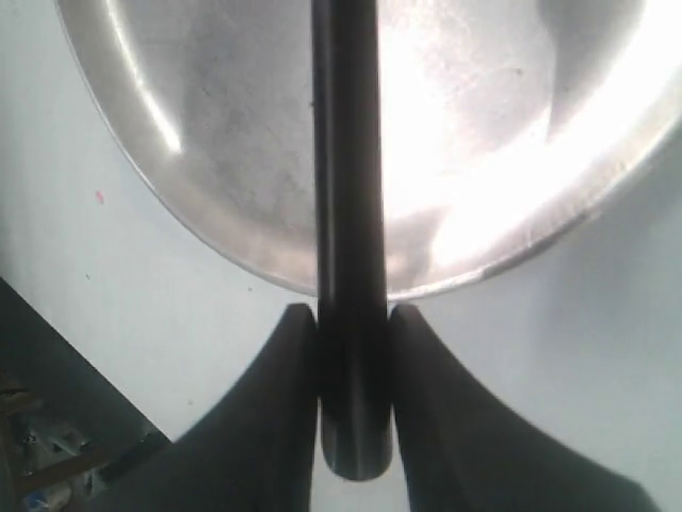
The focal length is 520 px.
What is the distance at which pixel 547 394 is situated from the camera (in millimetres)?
145

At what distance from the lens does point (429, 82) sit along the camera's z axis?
14.7cm

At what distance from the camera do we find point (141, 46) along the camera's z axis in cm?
22.4

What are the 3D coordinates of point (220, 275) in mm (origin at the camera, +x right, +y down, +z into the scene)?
(-57, 21, 250)

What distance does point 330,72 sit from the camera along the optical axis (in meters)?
0.110

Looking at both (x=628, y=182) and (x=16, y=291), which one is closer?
(x=628, y=182)

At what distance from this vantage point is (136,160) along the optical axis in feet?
0.774

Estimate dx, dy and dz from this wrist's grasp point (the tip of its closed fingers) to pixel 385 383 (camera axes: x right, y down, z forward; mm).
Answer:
(6, -9, -35)

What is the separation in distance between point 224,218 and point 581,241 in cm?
13.3

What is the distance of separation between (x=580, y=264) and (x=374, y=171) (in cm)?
6.1

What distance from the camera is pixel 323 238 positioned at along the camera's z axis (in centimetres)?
11.2

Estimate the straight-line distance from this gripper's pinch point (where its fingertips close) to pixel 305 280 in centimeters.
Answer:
7.0

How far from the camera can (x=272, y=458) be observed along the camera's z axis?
6.9 cm

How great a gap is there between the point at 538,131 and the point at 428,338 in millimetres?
65

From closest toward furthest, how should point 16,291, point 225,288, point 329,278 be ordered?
point 329,278, point 225,288, point 16,291

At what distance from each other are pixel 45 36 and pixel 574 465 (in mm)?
343

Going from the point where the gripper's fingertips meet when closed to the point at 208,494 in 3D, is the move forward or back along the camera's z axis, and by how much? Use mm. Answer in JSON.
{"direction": "back", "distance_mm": 60}

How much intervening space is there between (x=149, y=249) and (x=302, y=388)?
8.73 inches

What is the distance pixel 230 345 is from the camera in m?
0.258

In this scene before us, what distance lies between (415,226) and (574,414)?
0.066m

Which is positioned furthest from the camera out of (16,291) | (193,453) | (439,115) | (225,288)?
(16,291)

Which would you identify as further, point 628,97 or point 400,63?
point 400,63

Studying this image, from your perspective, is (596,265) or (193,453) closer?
(193,453)

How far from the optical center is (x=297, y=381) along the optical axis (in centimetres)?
8.9

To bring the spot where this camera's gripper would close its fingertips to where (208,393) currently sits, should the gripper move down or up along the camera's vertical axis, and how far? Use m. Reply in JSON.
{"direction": "down", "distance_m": 0.054}

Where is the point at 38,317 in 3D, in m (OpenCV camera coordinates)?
(-0.254, 0.073, 0.448)

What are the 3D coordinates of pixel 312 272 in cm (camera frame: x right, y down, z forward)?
(-0.9, 1.5, 18.4)
